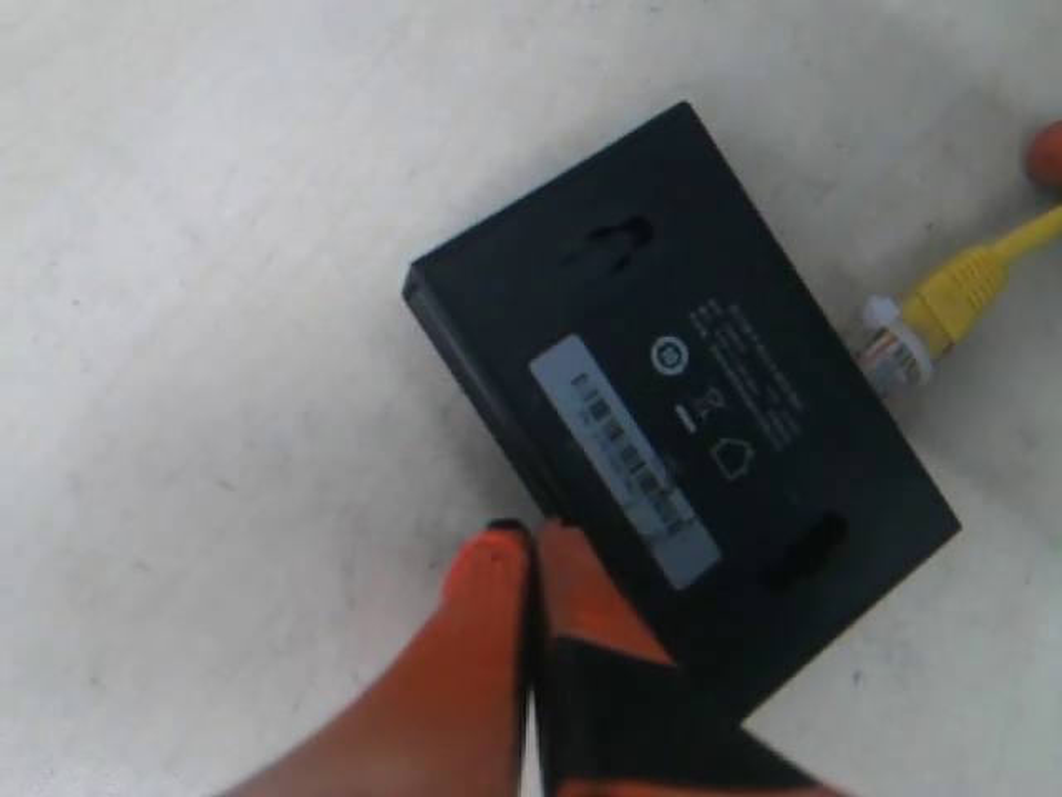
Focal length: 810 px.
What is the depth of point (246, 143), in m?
0.133
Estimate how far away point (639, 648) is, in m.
0.083
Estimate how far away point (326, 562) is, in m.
0.127
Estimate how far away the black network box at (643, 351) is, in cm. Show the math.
Real span ≈ 7.8 cm
Endpoints: (538, 189), (831, 642)
Apparent span = √((831 - 538)² + (642 - 189)²) = 539 px
Distance = focal length × real span / apparent span = 810 × 7.8 / 539 = 11.7 cm
